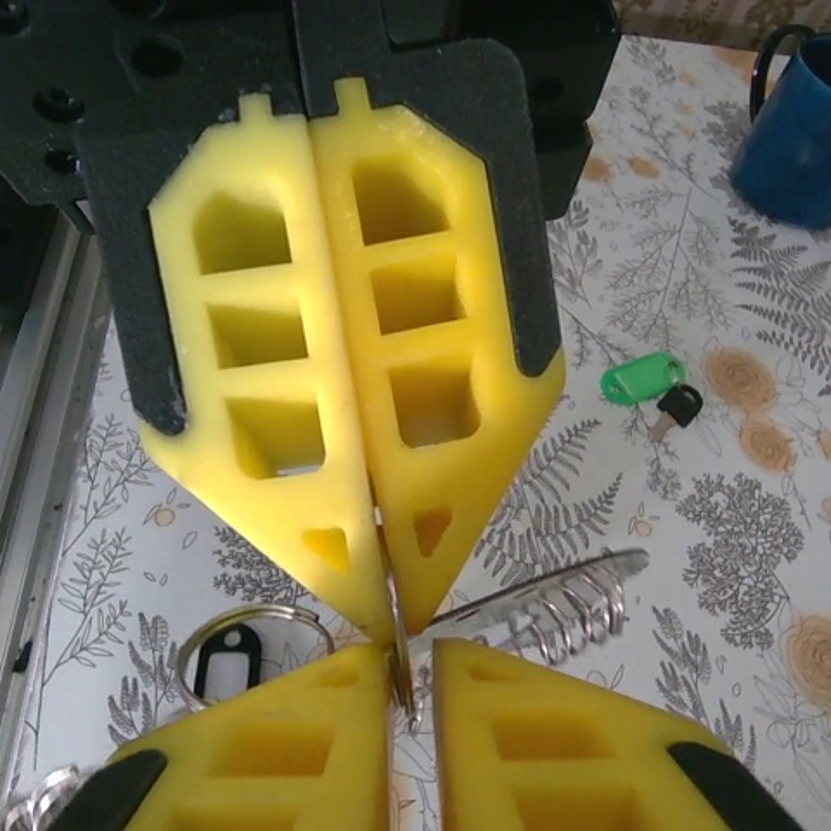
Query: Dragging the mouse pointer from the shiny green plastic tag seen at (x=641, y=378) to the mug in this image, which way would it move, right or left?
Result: right
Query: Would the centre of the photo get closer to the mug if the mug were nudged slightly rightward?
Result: no
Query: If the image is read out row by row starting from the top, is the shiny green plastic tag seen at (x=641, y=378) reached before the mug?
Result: no
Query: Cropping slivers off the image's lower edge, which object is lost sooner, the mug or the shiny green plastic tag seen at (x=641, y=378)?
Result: the shiny green plastic tag
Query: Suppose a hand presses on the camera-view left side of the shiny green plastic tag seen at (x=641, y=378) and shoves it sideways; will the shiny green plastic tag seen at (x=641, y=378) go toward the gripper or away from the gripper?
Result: away from the gripper
